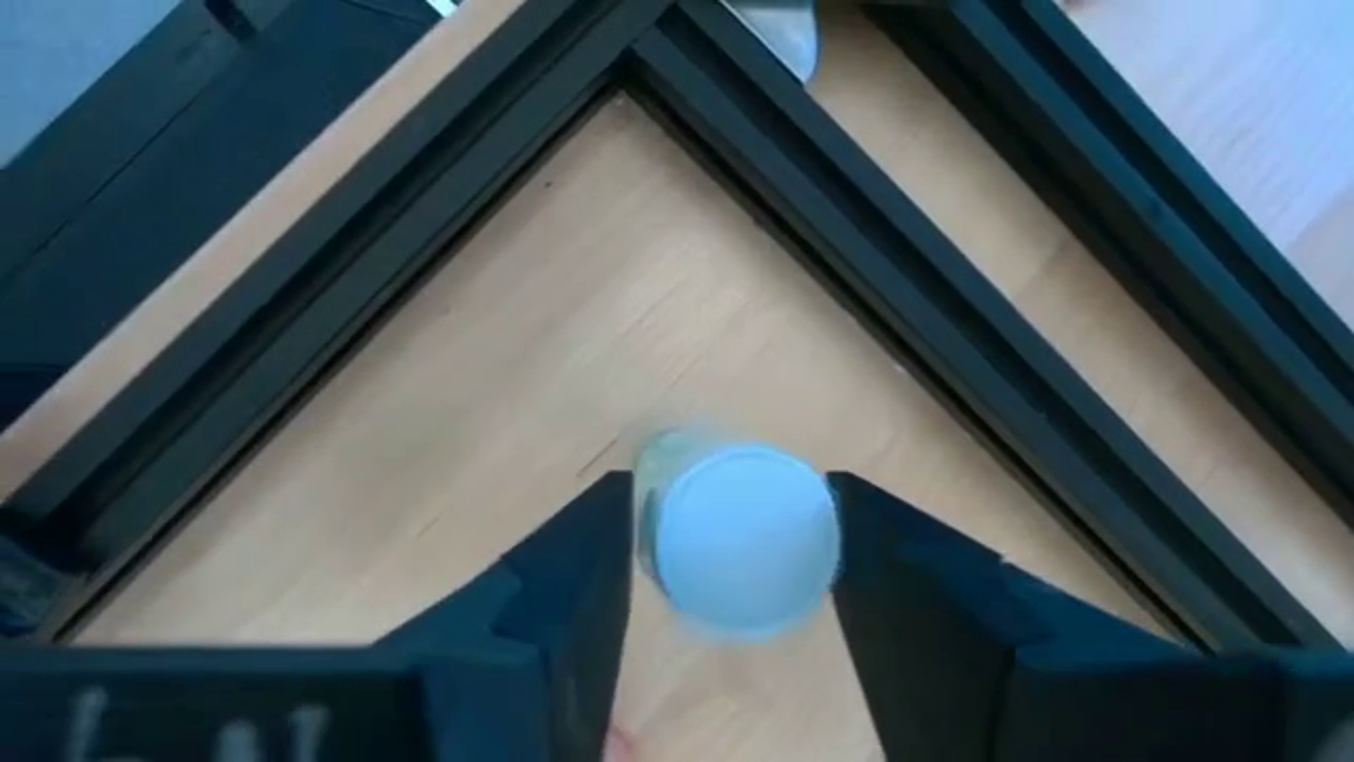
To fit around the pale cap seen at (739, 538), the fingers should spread 24 mm.
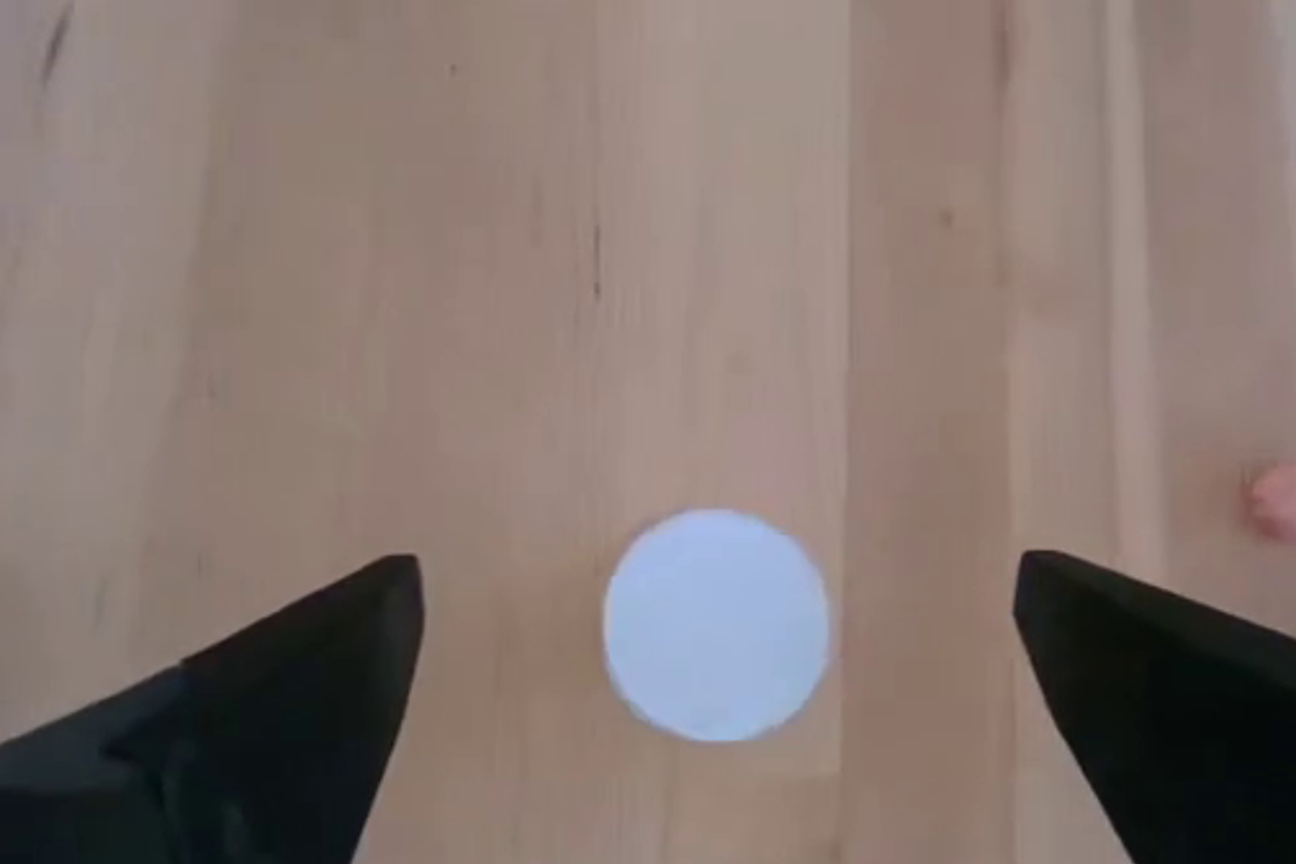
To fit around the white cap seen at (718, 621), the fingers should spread 45 mm.
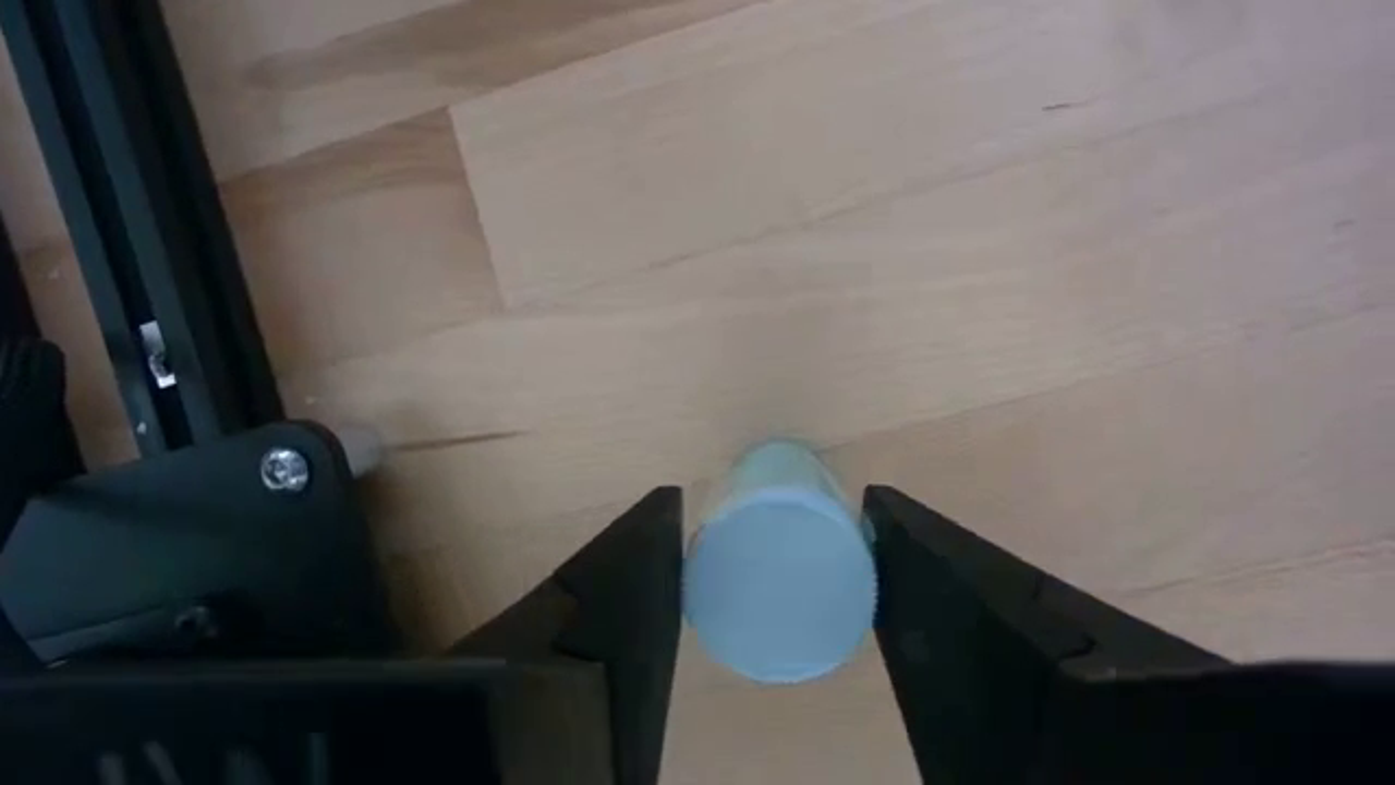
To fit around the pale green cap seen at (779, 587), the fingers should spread 25 mm.
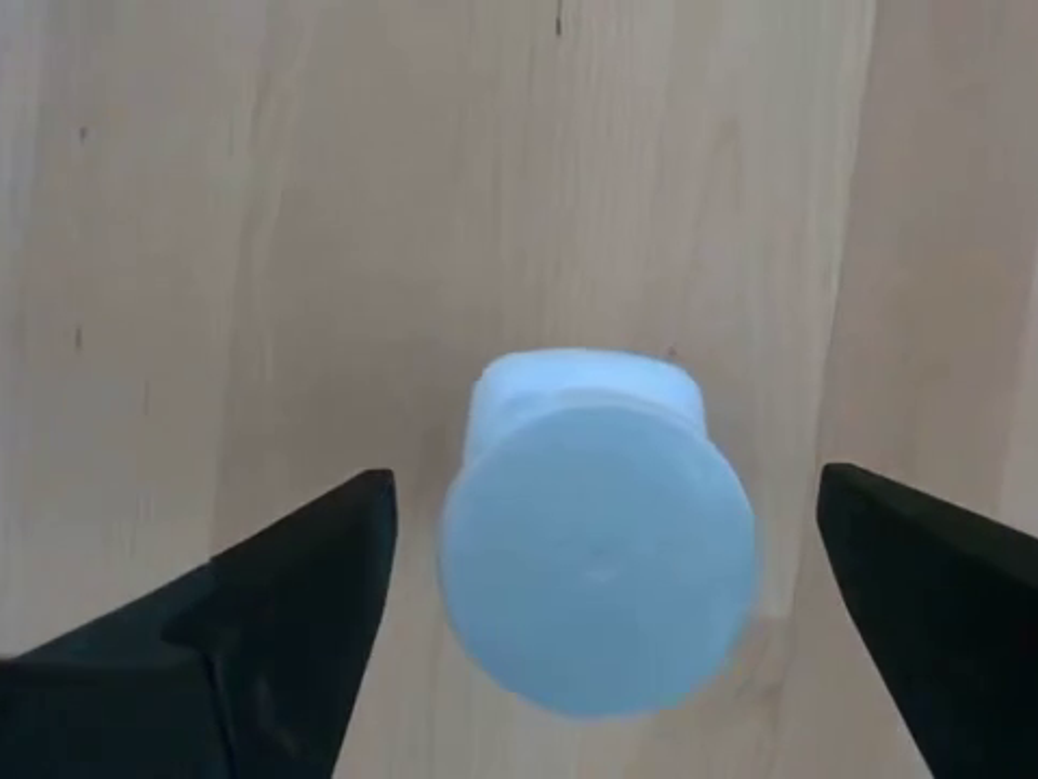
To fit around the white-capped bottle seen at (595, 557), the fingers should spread 38 mm.
